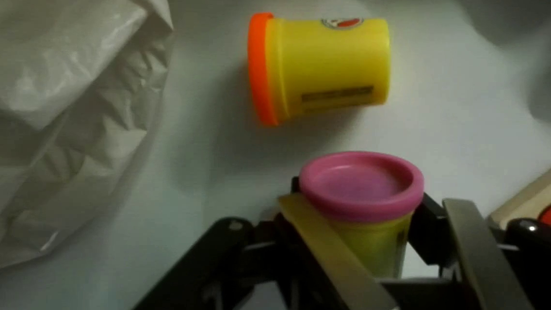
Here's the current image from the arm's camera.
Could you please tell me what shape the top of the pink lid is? The top of the pink lid is round.
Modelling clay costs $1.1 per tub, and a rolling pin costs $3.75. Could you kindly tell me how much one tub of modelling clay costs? $1.1 per tub
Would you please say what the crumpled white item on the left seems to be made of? Thin plastic
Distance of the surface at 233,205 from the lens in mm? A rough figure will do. Roughly 218 mm
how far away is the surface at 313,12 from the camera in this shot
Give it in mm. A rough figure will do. Roughly 175 mm
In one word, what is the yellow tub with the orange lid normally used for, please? Storage
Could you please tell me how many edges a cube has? Twelve edges
